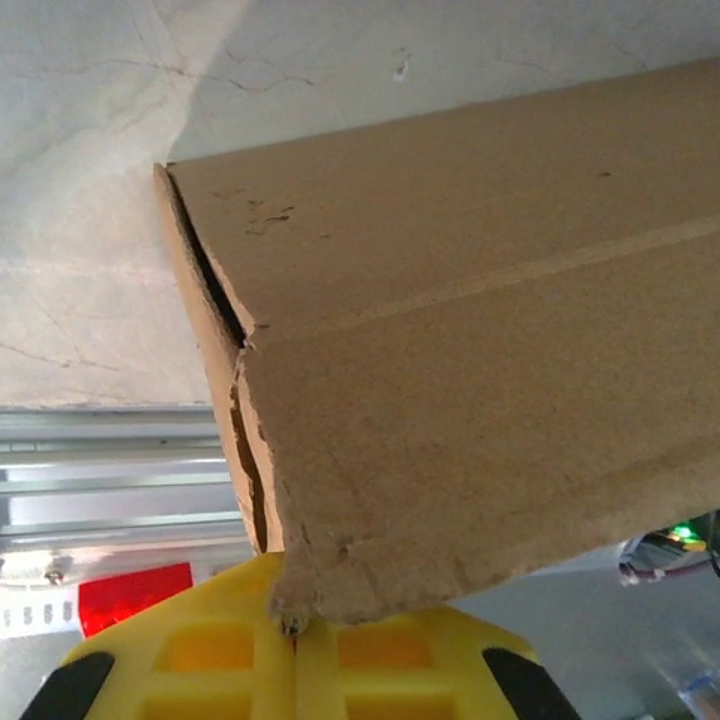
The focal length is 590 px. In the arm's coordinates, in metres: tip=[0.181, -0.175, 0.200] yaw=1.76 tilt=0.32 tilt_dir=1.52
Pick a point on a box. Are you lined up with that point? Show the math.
Box: pixel (486, 323)
Spot straight below the gripper: (156, 233)
Gap right in the image: about 0.051 m
Gap up in the image: about 0.025 m, after correcting for the viewing angle (in raw pixels, the point is below the landing spot)
Image right, in the arm's axes = (cos(yaw), sin(yaw)) = (cos(1.76), sin(1.76)) = (-0.188, 0.982)
Image up, in the arm's axes = (-sin(yaw), cos(yaw)) = (-0.982, -0.188)
Move = gap right * image right + gap up * image up = 0.051 * (-0.188, 0.982) + 0.025 * (-0.982, -0.188) = (-0.034, 0.045) m
Target = tip + move = (0.181, -0.175) + (-0.034, 0.045) = (0.147, -0.130) m
Length of the move = sqrt((-0.034)^2 + 0.045^2) = 0.056 m
Lined up (within 0.02 m)? 0.056 >= 0.02, so no
